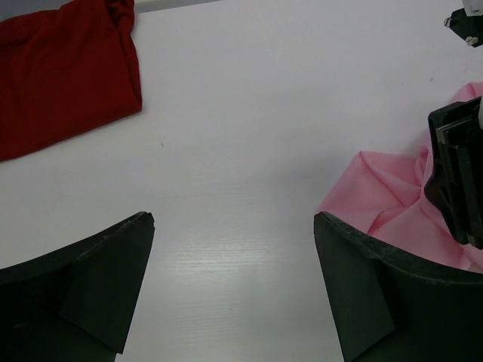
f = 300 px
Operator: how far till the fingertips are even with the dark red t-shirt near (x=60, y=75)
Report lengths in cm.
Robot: Roughly 31.2 centimeters ahead of the tips.
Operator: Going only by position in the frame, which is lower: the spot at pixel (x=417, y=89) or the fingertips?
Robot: The fingertips are lower in the frame.
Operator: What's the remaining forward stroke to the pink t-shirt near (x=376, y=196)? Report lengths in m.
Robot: 0.119 meters along the approach axis.
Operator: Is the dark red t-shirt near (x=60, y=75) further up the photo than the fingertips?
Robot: Yes.
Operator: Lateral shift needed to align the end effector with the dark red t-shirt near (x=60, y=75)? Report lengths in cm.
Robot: Around 26.0 centimeters left.
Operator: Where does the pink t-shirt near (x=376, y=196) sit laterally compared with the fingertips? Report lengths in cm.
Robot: For the pink t-shirt near (x=376, y=196): 15.8 centimeters right.
